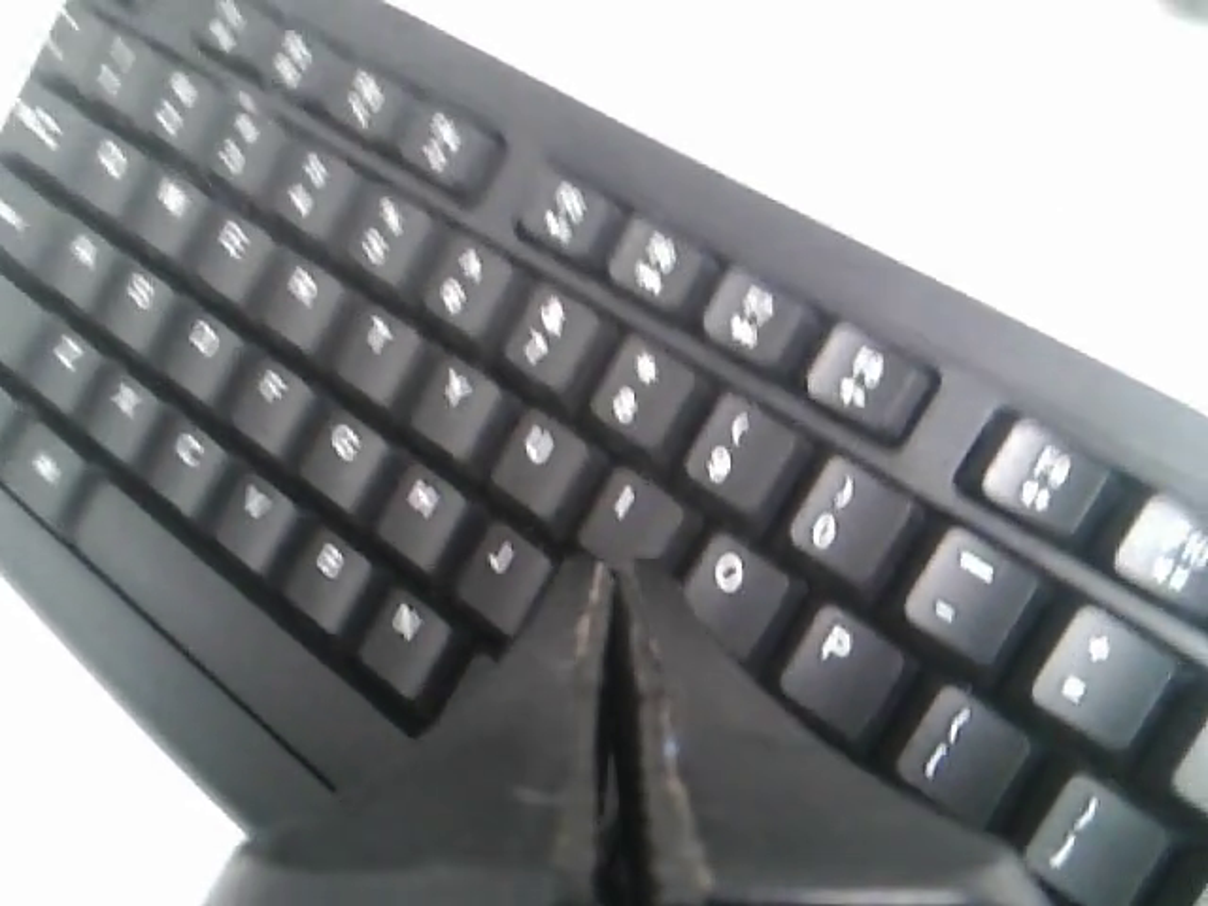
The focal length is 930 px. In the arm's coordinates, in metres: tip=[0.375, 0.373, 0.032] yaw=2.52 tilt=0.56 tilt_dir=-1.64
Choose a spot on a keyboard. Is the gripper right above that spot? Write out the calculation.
Keyboard: pixel (380, 331)
Going straight down, the gripper lands at: (665, 648)
Offset right in the picture: about -0.055 m
Offset up in the picture: about 0.053 m
Picture right, in the arm's axes = (cos(yaw), sin(yaw)) = (cos(2.52), sin(2.52)) = (-0.813, 0.582)
Picture up, in the arm's axes = (-sin(yaw), cos(yaw)) = (-0.582, -0.813)
Move = offset right * picture right + offset up * picture up = -0.055 * (-0.813, 0.582) + 0.053 * (-0.582, -0.813) = (0.014, -0.075) m
Goal = tip + move = (0.375, 0.373) + (0.014, -0.075) = (0.389, 0.298) m
Length of the move = sqrt(0.014^2 + (-0.075)^2) = 0.076 m
Lined up (within 0.02 m)? 0.076 >= 0.02, so no
